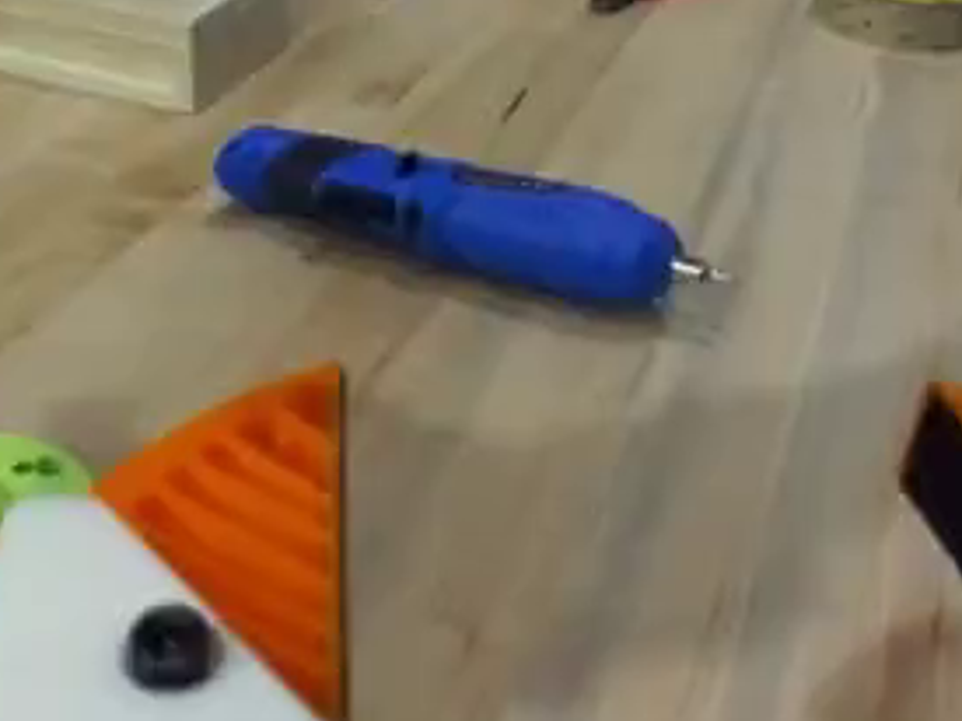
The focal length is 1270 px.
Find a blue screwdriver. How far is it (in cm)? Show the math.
Position in the image: (561, 239)
Endpoints: (222, 150), (713, 279)
Size in the image = √((713 - 222)² + (279 - 150)²) = 508 px
True size ≈ 22.0 cm
Distance from the camera = focal length × true size / size in the image = 1270 × 22.0 / 508 = 55.0 cm
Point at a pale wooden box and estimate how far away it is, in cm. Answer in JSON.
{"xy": [124, 15], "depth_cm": 68.5}
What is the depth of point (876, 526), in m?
0.420
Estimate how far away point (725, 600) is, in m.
0.391
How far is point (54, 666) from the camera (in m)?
0.130
